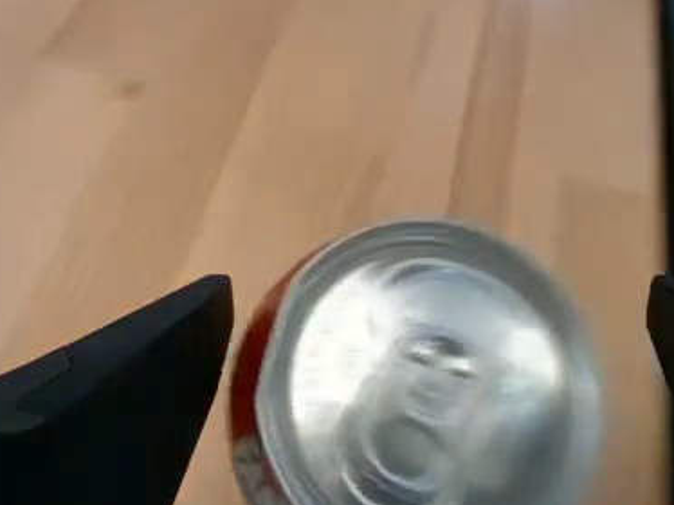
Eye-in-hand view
- Current distance from fingertips to the can seen at (415, 397)?
- ~2.6 cm
